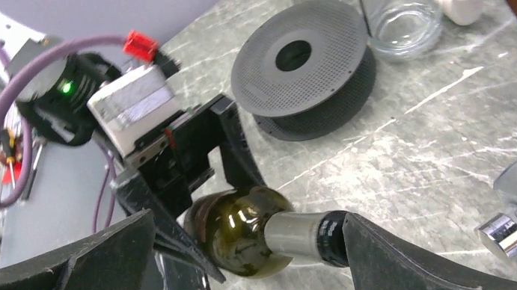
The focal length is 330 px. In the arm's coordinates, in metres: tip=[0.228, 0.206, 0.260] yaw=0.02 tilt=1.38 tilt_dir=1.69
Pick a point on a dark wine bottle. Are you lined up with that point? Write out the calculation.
Dark wine bottle: at (246, 226)
Spot straight below the gripper: (290, 245)
Error right in the picture ≈ -0.040 m
Error up in the picture ≈ 0.024 m
Picture right, in the arm's axes = (cos(yaw), sin(yaw)) = (cos(0.02), sin(0.02)) = (1.000, 0.020)
Picture up, in the arm's axes = (-sin(yaw), cos(yaw)) = (-0.020, 1.000)
Move = error right × picture right + error up × picture up = -0.040 × (1.000, 0.020) + 0.024 × (-0.020, 1.000) = (-0.040, 0.023) m
New position = tip + move = (0.228, 0.206) + (-0.040, 0.023) = (0.188, 0.229) m
Length of the move = √((-0.040)² + 0.023²) = 0.046 m
Lined up (within 0.02 m)? 0.046 ≥ 0.02, so no
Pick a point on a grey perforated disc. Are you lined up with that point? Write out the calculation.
Grey perforated disc: at (277, 90)
Spot straight below the gripper: (290, 245)
Error right in the picture ≈ -0.062 m
Error up in the picture ≈ 0.252 m
Picture right, in the arm's axes = (cos(yaw), sin(yaw)) = (cos(0.02), sin(0.02)) = (1.000, 0.020)
Picture up, in the arm's axes = (-sin(yaw), cos(yaw)) = (-0.020, 1.000)
Move = error right × picture right + error up × picture up = -0.062 × (1.000, 0.020) + 0.252 × (-0.020, 1.000) = (-0.067, 0.251) m
New position = tip + move = (0.228, 0.206) + (-0.067, 0.251) = (0.161, 0.457) m
Length of the move = √((-0.067)² + 0.251²) = 0.260 m
Lined up (within 0.02 m)? 0.260 ≥ 0.02, so no
